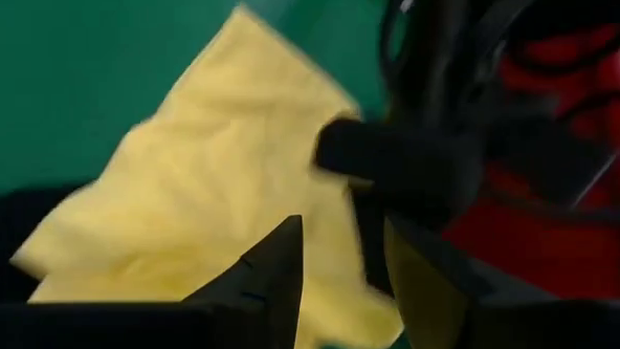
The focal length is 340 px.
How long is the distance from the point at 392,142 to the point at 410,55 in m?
0.087

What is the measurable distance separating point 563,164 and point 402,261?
146mm

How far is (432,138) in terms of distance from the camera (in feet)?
0.433

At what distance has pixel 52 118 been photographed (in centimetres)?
22.9

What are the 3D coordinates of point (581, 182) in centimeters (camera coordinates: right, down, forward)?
(14.1, 0.4, 17.5)

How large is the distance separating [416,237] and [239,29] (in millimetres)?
294

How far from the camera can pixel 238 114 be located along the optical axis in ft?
0.942

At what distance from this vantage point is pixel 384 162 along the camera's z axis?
13.6cm

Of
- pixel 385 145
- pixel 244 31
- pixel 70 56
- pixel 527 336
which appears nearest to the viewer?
pixel 527 336

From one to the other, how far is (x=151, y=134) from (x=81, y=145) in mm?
46

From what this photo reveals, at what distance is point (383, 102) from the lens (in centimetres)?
41.6

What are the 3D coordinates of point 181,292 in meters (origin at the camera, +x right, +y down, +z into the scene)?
(-0.082, 0.076, 0.216)

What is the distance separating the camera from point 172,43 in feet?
0.948

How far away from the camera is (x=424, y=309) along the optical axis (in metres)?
0.078

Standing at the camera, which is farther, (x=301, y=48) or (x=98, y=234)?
(x=301, y=48)

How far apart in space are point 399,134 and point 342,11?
33.8 centimetres

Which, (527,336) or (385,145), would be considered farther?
(385,145)

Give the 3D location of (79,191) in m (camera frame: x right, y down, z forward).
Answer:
(-0.154, 0.011, 0.225)

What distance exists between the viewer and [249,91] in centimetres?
30.0

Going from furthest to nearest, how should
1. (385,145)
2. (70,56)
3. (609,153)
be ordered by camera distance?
(70,56)
(609,153)
(385,145)

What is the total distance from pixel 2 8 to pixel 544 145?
35.1cm

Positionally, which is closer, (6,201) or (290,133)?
(6,201)

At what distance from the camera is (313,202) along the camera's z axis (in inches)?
11.50
